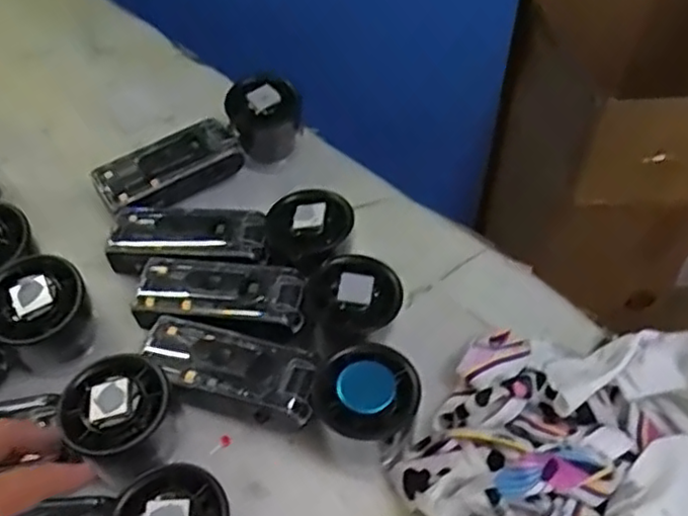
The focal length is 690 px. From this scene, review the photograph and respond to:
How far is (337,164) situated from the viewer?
581 millimetres

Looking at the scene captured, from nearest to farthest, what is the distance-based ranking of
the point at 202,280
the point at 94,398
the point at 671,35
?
the point at 94,398
the point at 202,280
the point at 671,35

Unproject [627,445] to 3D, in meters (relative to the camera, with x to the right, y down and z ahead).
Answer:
(0.157, 0.104, 0.380)

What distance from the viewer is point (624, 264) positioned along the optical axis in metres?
1.073

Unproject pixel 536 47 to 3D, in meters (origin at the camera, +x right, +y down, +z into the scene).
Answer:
(0.317, -0.347, 1.132)

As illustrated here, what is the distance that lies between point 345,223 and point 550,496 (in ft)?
0.680

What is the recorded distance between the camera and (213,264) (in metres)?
0.455

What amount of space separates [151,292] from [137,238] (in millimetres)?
50

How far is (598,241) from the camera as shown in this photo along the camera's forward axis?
3.396 feet

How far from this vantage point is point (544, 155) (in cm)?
130.1

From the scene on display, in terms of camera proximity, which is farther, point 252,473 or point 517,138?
point 517,138

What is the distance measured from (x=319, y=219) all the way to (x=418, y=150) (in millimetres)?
1050

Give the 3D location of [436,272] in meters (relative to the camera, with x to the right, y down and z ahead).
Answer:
(0.069, 0.011, 0.510)

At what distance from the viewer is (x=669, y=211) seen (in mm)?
1024

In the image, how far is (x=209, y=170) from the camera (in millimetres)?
533

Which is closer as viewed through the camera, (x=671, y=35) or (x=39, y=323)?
(x=39, y=323)

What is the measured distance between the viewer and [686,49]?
129.2cm

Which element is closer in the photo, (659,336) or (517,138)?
(659,336)

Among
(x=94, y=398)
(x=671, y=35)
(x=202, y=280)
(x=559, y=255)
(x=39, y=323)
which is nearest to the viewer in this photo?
(x=94, y=398)

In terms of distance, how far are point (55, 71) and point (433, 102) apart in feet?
2.957

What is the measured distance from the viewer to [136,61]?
2.102 ft

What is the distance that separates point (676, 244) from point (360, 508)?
86.4cm

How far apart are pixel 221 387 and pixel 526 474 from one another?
175 mm
